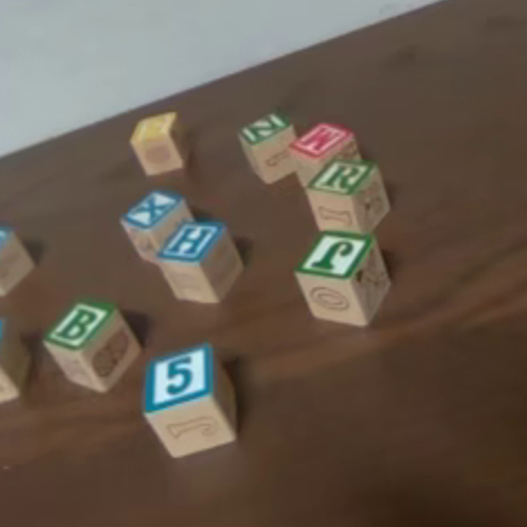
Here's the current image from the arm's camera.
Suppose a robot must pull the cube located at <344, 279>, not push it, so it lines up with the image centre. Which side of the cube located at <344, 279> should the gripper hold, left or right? Left.
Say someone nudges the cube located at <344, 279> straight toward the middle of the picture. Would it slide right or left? Left.
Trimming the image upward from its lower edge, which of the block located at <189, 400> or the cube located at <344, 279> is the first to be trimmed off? The block.
